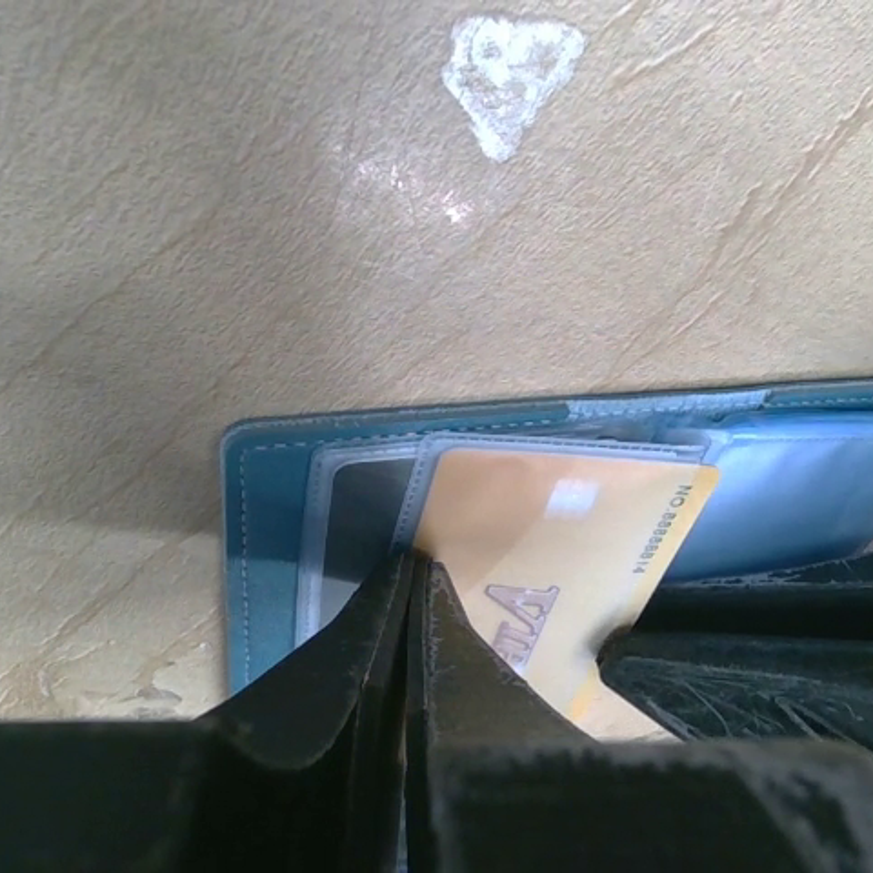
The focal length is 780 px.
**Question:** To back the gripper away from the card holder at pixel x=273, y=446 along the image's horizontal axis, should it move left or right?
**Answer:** right

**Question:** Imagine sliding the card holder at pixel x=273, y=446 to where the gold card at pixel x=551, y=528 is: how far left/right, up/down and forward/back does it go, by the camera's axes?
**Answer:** right 4.7cm, down 1.6cm, forward 2.9cm

